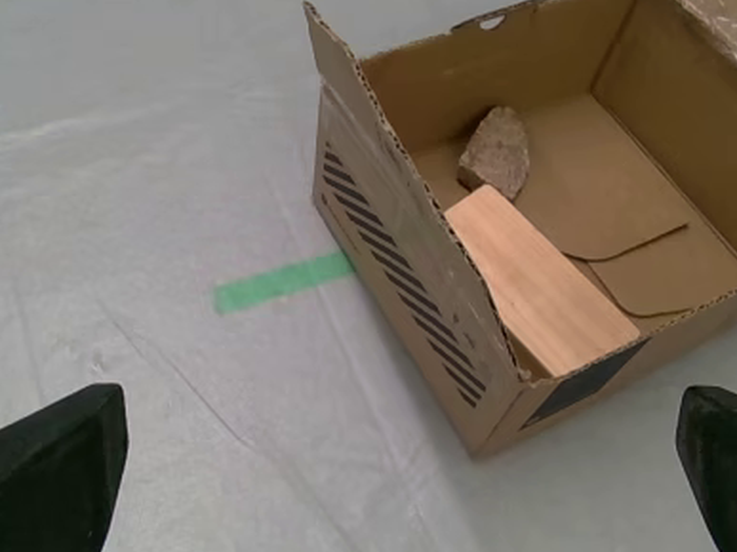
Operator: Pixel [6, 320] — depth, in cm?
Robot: roughly 40 cm
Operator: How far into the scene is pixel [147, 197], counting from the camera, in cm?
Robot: roughly 47 cm
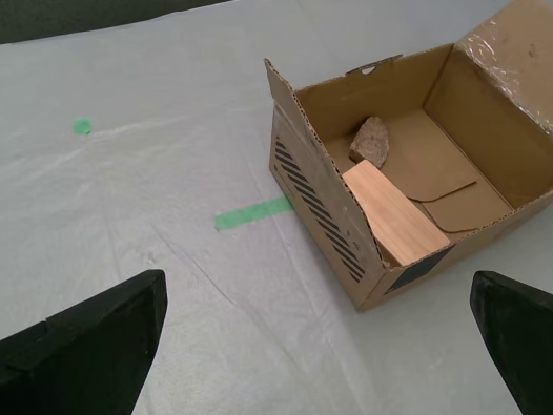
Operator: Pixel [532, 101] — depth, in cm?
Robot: roughly 40 cm
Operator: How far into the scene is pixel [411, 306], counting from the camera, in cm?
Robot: roughly 41 cm
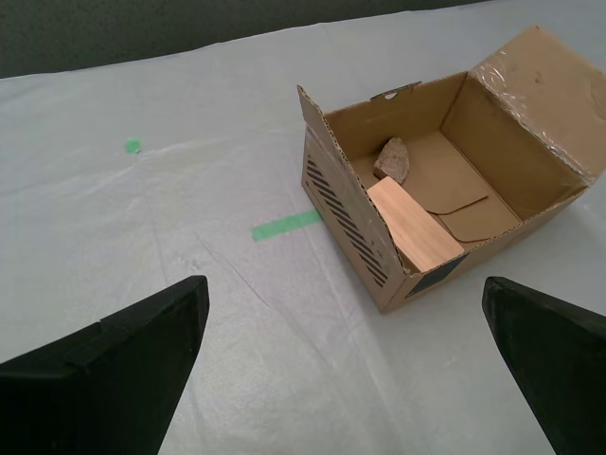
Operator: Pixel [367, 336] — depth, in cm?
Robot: roughly 39 cm
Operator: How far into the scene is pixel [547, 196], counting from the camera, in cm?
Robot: roughly 42 cm
